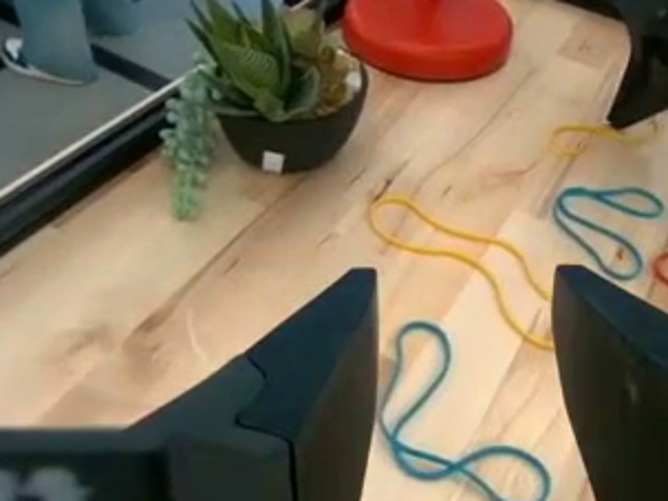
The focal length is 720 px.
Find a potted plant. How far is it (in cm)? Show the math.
Location: (278, 80)
Edge pixels: (180, 92), (351, 134)
Size in the image = sqrt((351 - 180)^2 + (134 - 92)^2) = 176 px
Physical size: about 11.0 cm
Depth = focal length * physical size / size in the image = 720 * 11.0 / 176 = 45.0 cm
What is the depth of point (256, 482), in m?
0.05
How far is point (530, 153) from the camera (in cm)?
52.7
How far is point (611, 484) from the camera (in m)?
0.09
